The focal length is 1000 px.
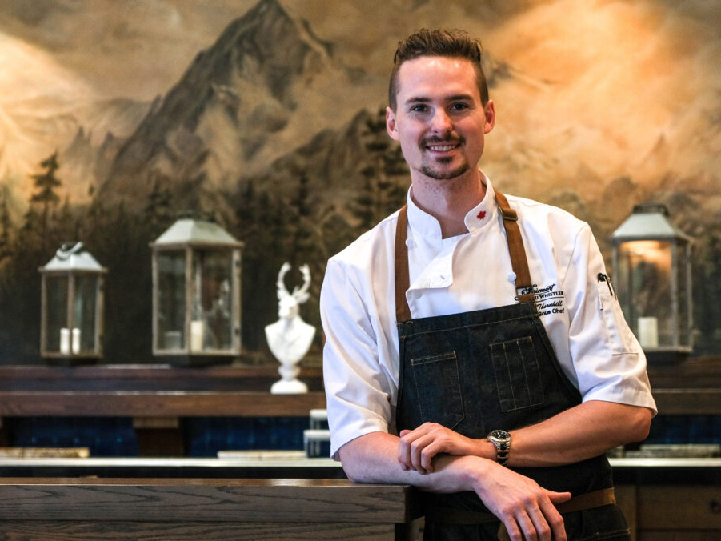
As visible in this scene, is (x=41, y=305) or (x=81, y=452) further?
(x=41, y=305)

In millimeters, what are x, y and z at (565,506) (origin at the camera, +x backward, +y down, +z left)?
(-1628, 386, -336)

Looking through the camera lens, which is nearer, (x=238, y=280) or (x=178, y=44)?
(x=238, y=280)

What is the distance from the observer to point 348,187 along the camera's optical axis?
18.9ft

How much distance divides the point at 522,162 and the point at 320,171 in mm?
1169

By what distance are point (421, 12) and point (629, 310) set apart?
2.35 meters

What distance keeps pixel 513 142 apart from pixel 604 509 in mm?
4195

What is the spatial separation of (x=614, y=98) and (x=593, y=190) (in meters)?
0.55

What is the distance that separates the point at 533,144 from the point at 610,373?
4.15m

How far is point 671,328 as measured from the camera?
14.0ft

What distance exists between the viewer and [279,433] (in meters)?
3.65

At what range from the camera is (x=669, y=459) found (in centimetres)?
291

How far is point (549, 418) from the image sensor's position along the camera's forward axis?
5.52 feet

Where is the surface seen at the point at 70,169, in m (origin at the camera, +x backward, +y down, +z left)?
(-6.03, -0.61, 1.75)

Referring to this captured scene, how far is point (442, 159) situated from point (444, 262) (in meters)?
0.18

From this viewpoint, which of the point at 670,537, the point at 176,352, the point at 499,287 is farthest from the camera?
the point at 176,352

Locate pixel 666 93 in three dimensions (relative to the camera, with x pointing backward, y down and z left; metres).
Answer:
(-5.62, -1.00, -1.74)

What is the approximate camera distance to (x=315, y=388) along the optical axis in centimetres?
442

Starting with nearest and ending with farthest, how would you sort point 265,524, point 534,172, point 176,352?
point 265,524, point 176,352, point 534,172

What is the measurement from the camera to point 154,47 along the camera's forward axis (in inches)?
238

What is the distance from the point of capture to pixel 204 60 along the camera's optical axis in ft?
19.7

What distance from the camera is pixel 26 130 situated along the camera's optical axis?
6.12m

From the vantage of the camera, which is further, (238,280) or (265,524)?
(238,280)
